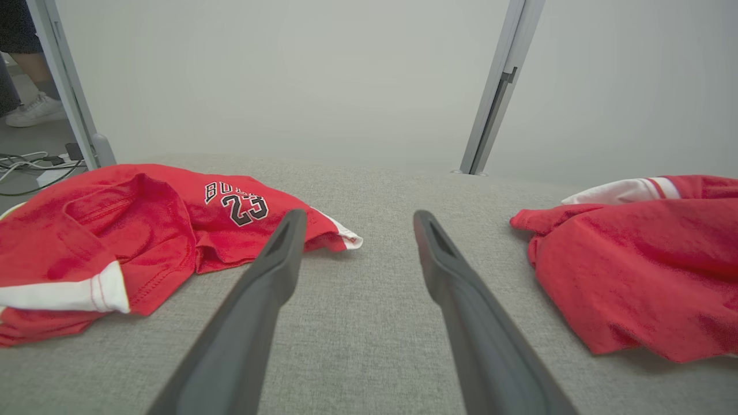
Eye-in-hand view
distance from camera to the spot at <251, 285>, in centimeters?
about 7.2 cm
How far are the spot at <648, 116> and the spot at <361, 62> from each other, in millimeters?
about 698 mm
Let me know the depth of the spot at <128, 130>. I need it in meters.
about 0.724 m
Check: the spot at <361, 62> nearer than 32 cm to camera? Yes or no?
no
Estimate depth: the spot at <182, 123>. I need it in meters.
about 0.710 m
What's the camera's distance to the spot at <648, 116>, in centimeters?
about 65.8 cm
